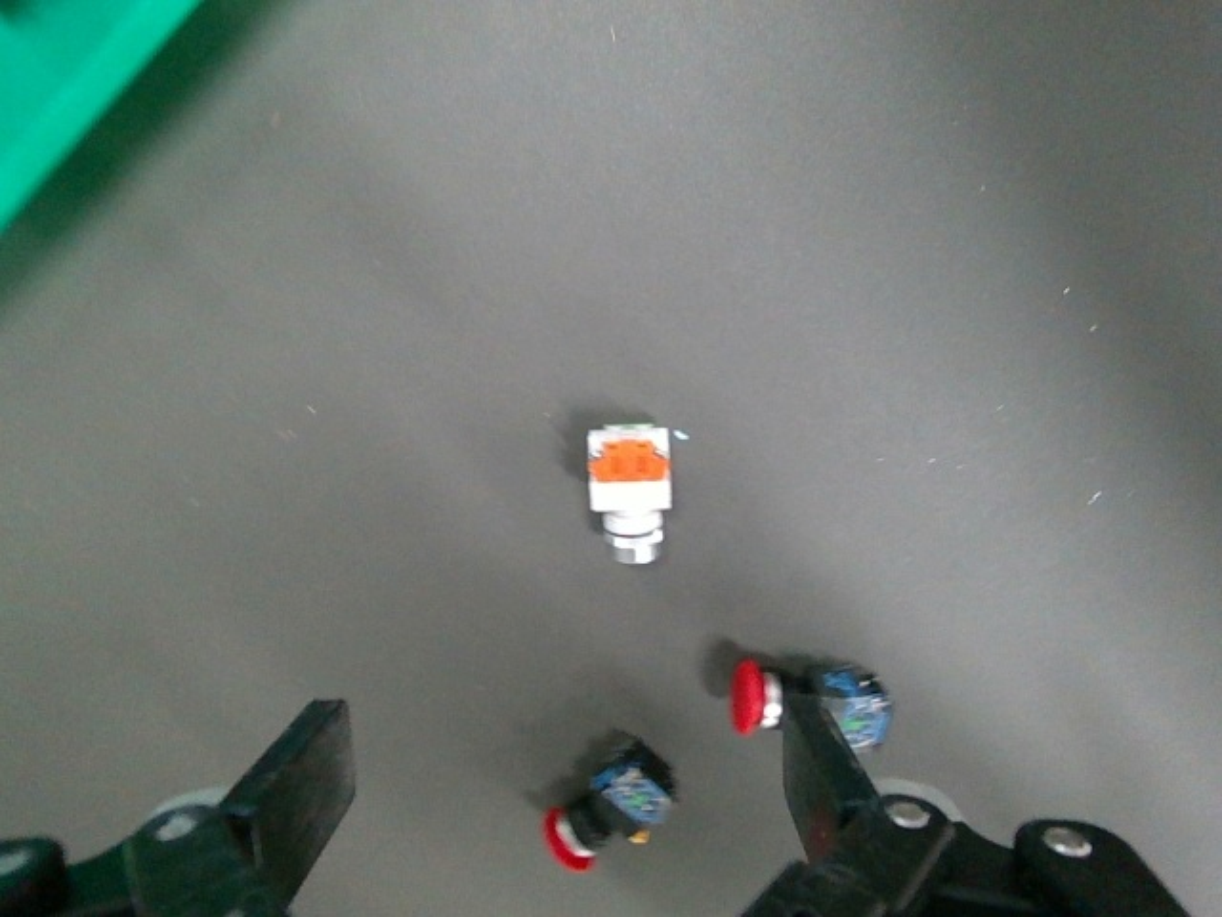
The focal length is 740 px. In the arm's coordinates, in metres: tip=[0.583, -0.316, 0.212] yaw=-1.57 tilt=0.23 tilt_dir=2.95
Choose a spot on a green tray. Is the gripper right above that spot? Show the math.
Green tray: at (69, 52)
Where the gripper would land: (611, 476)
Offset right in the picture ≈ -0.229 m
Offset up in the picture ≈ 0.186 m
Picture right, in the arm's axes = (cos(yaw), sin(yaw)) = (cos(-1.57), sin(-1.57)) = (0.001, -1.000)
Picture up, in the arm's axes = (-sin(yaw), cos(yaw)) = (1.000, 0.001)
Move = offset right · picture right + offset up · picture up = -0.229 · (0.001, -1.000) + 0.186 · (1.000, 0.001) = (0.186, 0.229) m
Goal = tip + move = (0.583, -0.316) + (0.186, 0.229) = (0.769, -0.087) m
Distance to move = √(0.186² + 0.229²) = 0.295 m
Lined up (within 0.02 m)? 0.295 ≥ 0.02, so no
